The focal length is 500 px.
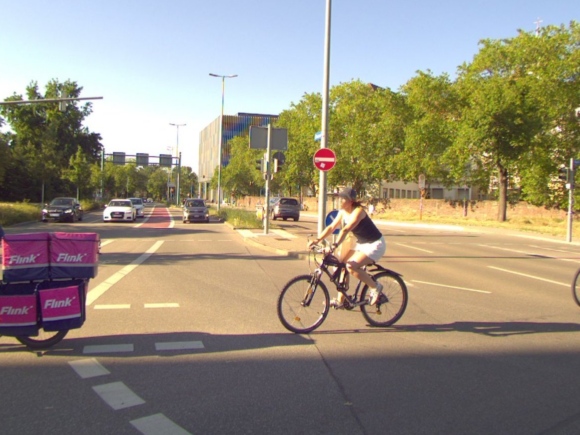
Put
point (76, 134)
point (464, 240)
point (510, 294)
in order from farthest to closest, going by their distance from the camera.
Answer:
point (76, 134) → point (464, 240) → point (510, 294)

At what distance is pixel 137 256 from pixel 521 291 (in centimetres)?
817

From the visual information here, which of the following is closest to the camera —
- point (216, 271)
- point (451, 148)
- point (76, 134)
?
point (216, 271)

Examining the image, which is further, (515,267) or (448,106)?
(448,106)

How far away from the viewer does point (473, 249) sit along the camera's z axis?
53.4 ft

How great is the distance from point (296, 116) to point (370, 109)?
42.0ft

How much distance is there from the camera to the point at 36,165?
31757 mm

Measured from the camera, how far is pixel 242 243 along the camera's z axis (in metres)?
16.3

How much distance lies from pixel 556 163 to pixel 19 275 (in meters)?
54.6

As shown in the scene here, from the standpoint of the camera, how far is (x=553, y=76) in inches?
1904

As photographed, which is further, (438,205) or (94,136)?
(94,136)

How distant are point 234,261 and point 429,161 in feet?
160

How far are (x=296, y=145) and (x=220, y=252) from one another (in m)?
59.7

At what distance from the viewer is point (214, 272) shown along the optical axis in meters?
9.86

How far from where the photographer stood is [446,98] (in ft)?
188

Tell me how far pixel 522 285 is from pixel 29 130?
74.8m

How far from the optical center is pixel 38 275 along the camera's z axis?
450 centimetres

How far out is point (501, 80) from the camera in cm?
4031

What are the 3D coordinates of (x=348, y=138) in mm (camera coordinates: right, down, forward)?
(6916, -9466, 62991)

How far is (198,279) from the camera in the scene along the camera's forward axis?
350 inches

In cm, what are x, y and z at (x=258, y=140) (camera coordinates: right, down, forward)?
(-142, -320, 2127)

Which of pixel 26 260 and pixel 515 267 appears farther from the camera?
pixel 515 267

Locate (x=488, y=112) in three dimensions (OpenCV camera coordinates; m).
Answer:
(13.15, -6.85, 35.98)
